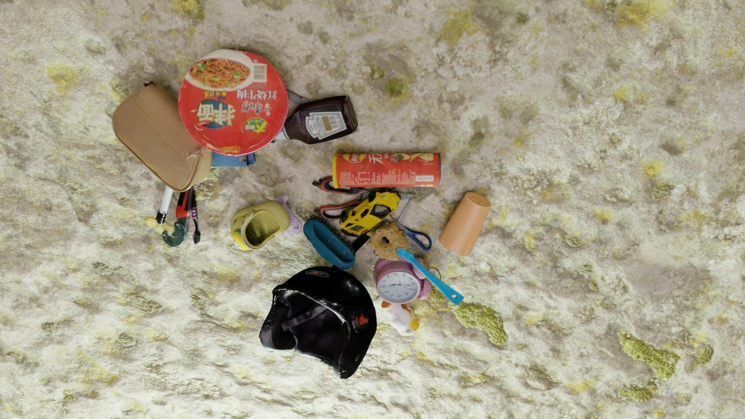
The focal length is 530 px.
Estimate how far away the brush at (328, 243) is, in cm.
117.2
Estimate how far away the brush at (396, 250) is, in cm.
116.4
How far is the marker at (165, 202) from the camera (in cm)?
117.1
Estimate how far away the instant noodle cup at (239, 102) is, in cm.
98.1
